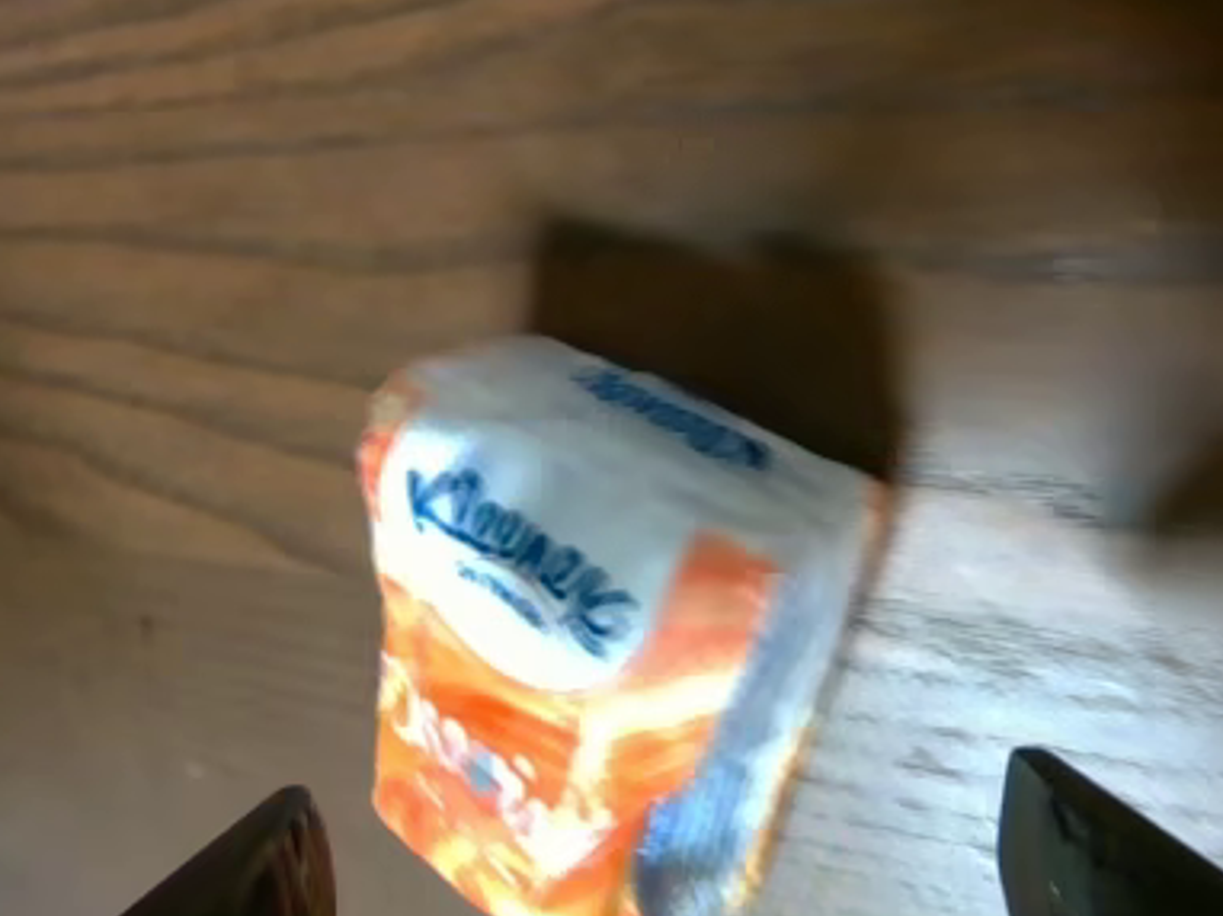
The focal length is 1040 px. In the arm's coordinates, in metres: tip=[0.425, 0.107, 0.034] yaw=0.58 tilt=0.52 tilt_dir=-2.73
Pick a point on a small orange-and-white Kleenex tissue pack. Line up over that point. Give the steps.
Small orange-and-white Kleenex tissue pack: at (625, 546)
Spot straight below the gripper: (700, 779)
Error right in the picture ≈ -0.008 m
Error up in the picture ≈ 0.024 m
Picture right, in the arm's axes = (cos(yaw), sin(yaw)) = (cos(0.58), sin(0.58)) = (0.836, 0.548)
Picture up, in the arm's axes = (-sin(yaw), cos(yaw)) = (-0.548, 0.836)
Move = error right * picture right + error up * picture up = -0.008 * (0.836, 0.548) + 0.024 * (-0.548, 0.836) = (-0.020, 0.016) m
Target = tip + move = (0.425, 0.107) + (-0.020, 0.016) = (0.405, 0.123) m
Distance to move = sqrt((-0.020)^2 + 0.016^2) = 0.026 m
Lined up already (within 0.02 m)? 0.026 >= 0.02, so no
